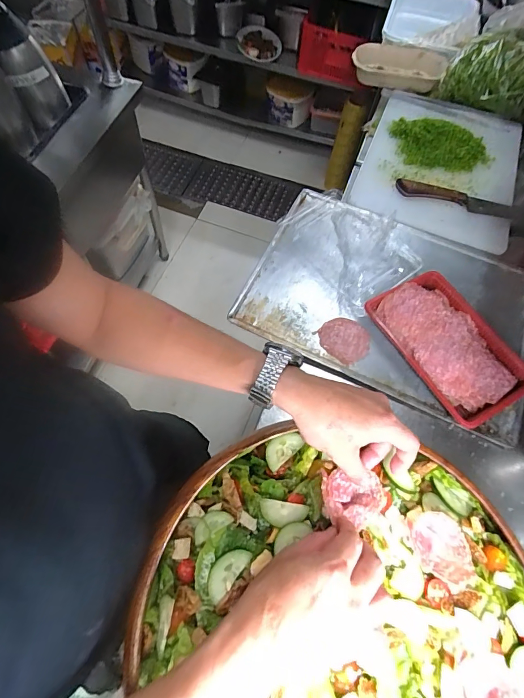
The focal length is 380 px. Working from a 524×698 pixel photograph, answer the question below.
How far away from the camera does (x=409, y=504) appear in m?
0.398

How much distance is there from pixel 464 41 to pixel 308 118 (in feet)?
3.795

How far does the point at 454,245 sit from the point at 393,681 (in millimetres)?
649

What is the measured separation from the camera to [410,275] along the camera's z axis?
657mm

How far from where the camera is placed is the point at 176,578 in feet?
1.223

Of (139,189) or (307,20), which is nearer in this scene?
(139,189)

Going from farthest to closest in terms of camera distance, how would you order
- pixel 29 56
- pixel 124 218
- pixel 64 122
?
pixel 124 218 → pixel 64 122 → pixel 29 56

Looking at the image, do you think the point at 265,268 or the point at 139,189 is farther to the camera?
the point at 139,189

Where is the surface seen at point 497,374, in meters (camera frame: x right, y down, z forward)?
(0.342, 0.034, 0.569)

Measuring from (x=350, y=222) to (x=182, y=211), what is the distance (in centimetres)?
135.3

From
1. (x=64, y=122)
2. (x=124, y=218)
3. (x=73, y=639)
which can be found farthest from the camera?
(x=124, y=218)

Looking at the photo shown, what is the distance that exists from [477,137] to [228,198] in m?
1.376

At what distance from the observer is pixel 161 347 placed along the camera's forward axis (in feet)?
1.202

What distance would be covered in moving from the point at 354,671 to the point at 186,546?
0.171 m

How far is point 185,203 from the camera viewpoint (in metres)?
1.928

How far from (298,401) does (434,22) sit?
4.501 feet

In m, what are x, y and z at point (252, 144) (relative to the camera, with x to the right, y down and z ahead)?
(-0.058, -1.211, 2.136)

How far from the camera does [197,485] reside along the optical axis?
39.1cm

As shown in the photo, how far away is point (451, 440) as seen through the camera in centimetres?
56.0

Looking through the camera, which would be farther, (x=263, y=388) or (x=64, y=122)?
(x=64, y=122)

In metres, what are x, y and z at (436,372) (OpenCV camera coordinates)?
(0.255, 0.032, 0.570)

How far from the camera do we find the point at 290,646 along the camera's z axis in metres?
0.333

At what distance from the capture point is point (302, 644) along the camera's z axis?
1.102ft
